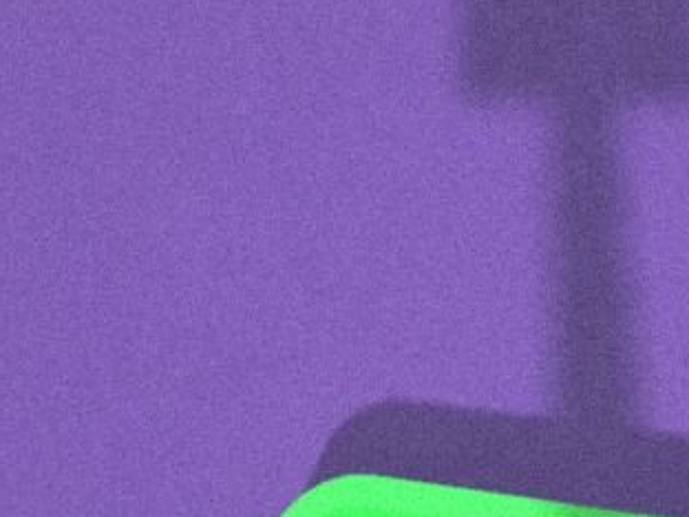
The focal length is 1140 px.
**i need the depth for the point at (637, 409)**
Around 18.5 cm.

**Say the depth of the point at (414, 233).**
Around 22.7 cm.

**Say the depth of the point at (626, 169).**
Around 22.2 cm.

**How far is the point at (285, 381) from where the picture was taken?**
Around 21.2 cm.

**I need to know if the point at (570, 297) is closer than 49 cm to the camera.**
Yep.

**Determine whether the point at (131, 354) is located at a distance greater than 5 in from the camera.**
Yep.

